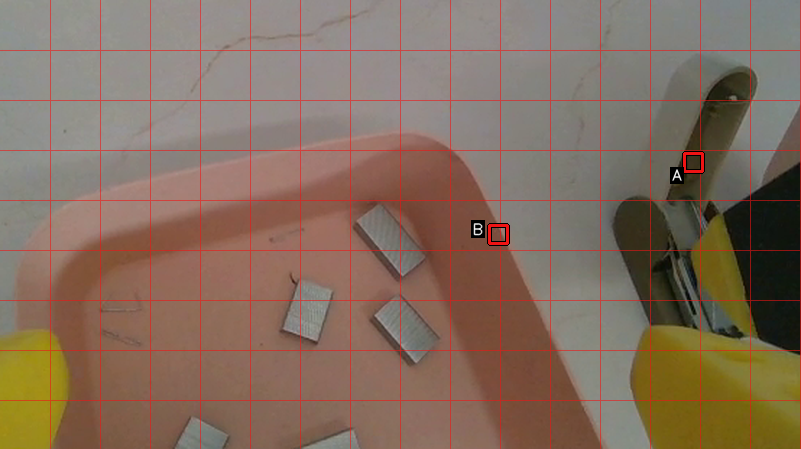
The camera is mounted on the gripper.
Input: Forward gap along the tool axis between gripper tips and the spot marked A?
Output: Around 10.9 centimeters forward.
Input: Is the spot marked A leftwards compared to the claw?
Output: No
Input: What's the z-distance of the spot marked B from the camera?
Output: Approximately 16.8 centimeters.
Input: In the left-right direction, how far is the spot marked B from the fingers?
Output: About 4.5 centimeters to the right, I think.
